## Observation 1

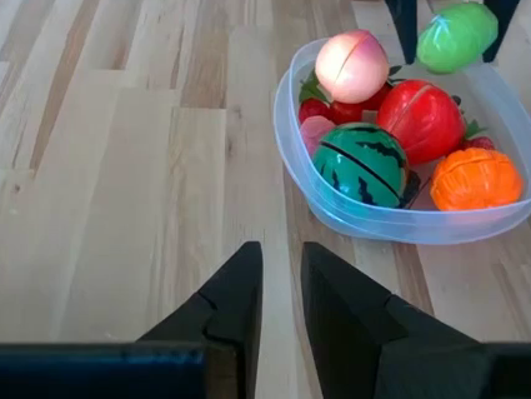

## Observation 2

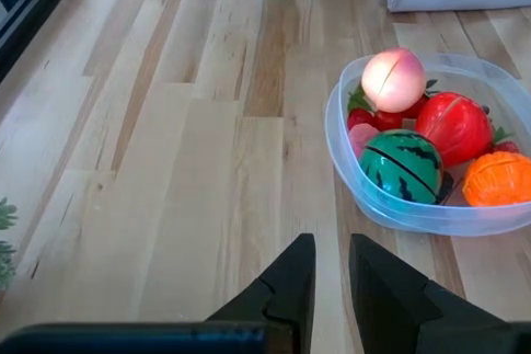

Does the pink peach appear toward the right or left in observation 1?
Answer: right
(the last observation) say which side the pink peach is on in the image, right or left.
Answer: right
